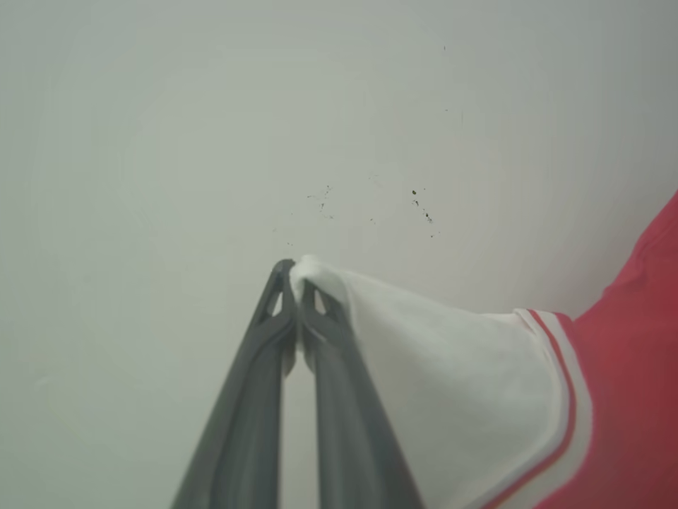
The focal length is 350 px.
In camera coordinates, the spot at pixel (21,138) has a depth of 28.1 centimetres.
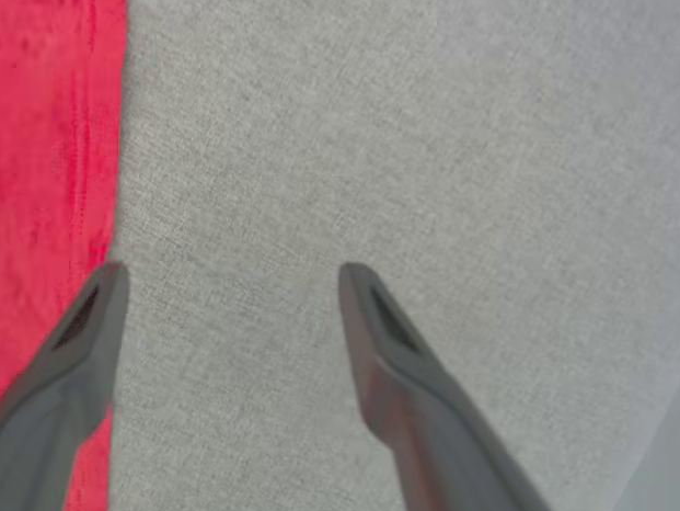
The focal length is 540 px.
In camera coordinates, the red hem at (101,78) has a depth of 19.8 centimetres.
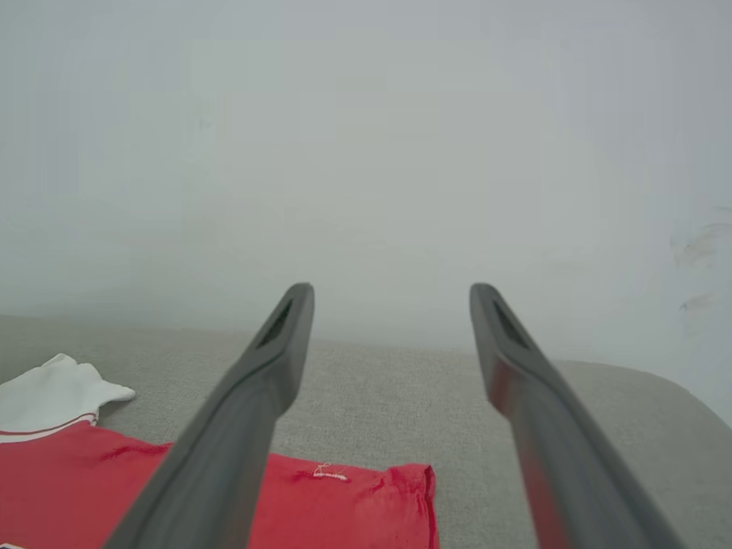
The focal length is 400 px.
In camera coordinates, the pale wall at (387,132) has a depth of 55.1 centimetres.
